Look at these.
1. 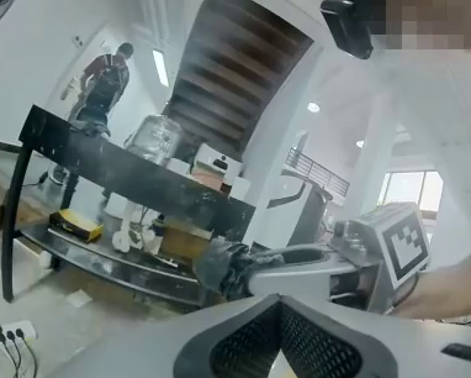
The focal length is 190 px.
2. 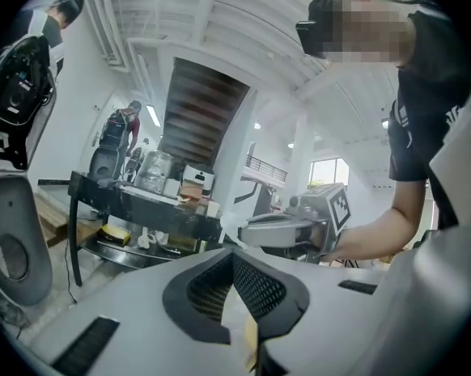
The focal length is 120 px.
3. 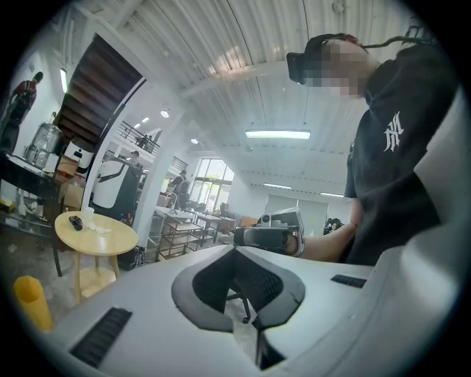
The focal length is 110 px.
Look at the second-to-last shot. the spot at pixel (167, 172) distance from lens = 1.83 m
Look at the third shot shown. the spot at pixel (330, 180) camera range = 3.35 m
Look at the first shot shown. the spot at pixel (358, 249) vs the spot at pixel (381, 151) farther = The spot at pixel (381, 151)
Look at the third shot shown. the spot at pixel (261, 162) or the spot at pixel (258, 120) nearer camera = The spot at pixel (258, 120)
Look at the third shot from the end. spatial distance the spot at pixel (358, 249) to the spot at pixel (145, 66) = 4.52 m
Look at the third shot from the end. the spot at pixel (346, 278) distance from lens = 0.14 m
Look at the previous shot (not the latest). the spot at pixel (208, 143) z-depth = 2.56 m
